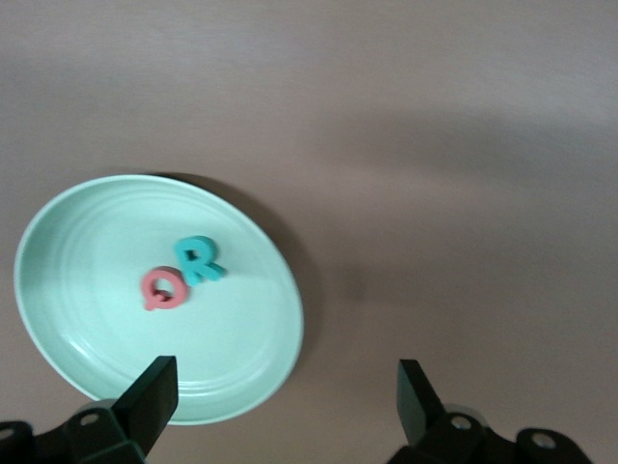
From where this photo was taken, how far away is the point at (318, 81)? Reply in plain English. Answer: I'd estimate 22.5 centimetres.
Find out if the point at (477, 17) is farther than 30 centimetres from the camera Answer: nope
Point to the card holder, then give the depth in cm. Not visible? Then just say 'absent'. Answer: absent
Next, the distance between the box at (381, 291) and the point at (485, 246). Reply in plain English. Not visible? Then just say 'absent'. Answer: absent
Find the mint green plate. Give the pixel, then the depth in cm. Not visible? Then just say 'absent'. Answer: (58, 320), 27.7 centimetres
